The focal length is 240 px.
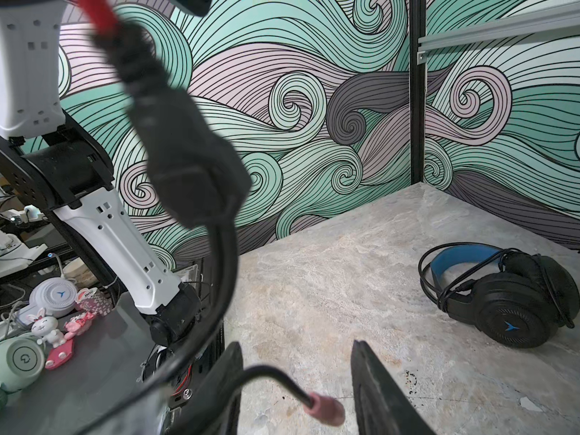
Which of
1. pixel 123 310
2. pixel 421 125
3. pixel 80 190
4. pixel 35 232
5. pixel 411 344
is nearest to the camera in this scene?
pixel 80 190

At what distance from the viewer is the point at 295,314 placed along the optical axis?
1.723 ft

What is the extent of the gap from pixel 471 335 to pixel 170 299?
501mm

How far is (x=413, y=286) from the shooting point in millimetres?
505

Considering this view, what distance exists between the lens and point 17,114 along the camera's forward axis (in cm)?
26.7

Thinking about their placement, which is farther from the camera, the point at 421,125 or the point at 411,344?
the point at 421,125

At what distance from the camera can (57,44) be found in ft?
0.807

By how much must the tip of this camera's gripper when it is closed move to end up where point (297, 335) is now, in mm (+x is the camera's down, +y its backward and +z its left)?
(168, -389, -14)

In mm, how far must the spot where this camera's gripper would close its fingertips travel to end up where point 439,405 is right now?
375

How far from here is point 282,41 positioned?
607 millimetres

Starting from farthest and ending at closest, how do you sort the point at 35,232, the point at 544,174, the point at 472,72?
the point at 35,232, the point at 472,72, the point at 544,174

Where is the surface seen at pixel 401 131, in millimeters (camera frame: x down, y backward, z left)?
(-266, -791, -367)

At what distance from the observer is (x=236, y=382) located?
0.282ft

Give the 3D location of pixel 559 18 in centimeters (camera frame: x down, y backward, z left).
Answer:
(-31.0, -38.8, -44.7)

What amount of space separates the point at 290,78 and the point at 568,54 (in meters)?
0.544

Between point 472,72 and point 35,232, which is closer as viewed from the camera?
point 472,72

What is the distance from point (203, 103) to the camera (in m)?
0.619

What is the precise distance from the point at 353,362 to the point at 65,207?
1.273 ft

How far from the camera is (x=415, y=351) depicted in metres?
0.403

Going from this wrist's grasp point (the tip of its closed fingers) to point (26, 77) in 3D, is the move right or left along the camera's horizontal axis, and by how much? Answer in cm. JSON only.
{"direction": "left", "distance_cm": 26.1}

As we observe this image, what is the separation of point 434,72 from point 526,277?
56.4 cm

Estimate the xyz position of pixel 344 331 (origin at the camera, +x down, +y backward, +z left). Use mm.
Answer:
(203, -465, -104)

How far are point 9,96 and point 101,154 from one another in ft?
0.349

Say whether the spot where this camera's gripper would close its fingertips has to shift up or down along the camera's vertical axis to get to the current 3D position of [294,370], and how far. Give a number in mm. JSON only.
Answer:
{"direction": "down", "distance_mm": 201}

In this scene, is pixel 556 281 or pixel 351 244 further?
pixel 351 244

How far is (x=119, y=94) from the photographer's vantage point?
1.866 feet

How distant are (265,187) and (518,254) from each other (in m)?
0.596
